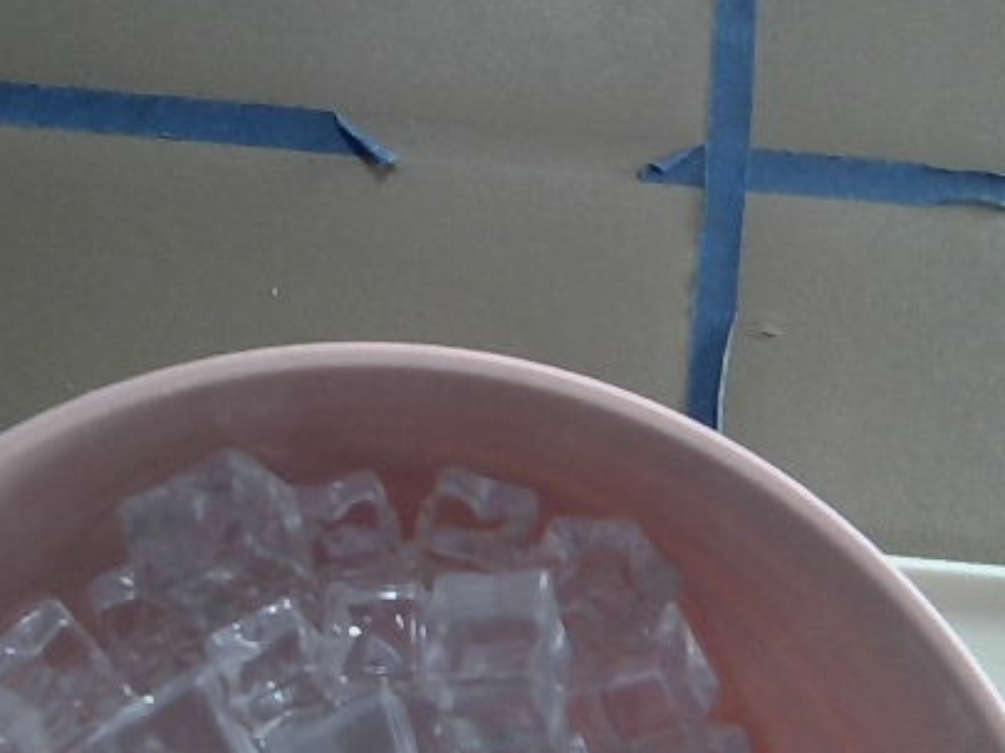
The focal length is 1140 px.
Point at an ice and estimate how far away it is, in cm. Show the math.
Pixel: (476, 521)
Opposite edges: (420, 513), (530, 532)
Size in pixels = sqrt((530 - 420)^2 + (532 - 513)^2) = 112 px
True size ≈ 2.0 cm
Distance from the camera = focal length * true size / size in pixels = 1140 * 2.0 / 112 = 20.4 cm
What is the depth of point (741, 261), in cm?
26.2
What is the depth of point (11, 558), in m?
0.185
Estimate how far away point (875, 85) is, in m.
0.266
